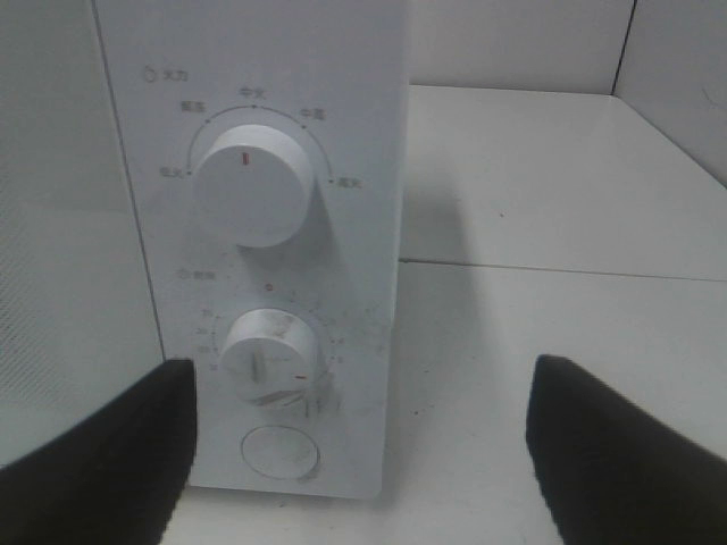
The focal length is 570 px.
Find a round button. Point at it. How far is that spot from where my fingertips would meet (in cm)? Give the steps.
Where the fingertips would meet: pixel (363, 398), depth ≈ 12.0 cm
Round button: pixel (280, 451), depth ≈ 26.0 cm
Ahead = object depth - fingertip depth = 26.0 - 12.0 = 14.0 cm
Right of the fingertips ≈ -3.8 cm
Down from the fingertips ≈ 6.0 cm
Distance = √(ahead² + right² + down²) = √(14.0² + (-3.8)² + 6.0²) = 15.7 cm
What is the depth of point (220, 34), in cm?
17.2
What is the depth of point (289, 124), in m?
0.183
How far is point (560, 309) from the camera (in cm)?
45.3
